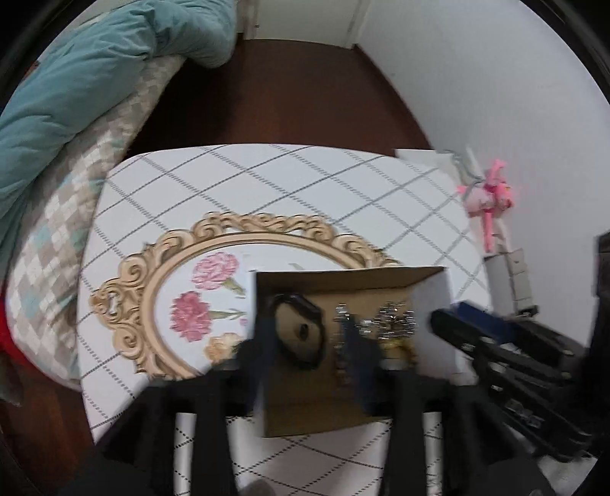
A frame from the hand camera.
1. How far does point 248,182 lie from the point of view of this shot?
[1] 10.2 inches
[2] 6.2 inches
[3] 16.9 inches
[1]
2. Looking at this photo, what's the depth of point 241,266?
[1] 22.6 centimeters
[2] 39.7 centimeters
[1]
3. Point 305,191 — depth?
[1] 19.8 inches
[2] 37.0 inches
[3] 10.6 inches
[3]
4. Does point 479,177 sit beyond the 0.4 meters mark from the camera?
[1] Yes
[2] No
[1]
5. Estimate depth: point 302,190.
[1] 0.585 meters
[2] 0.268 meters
[2]
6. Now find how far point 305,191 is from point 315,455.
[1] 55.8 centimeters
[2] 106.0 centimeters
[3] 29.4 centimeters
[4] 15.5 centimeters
[3]
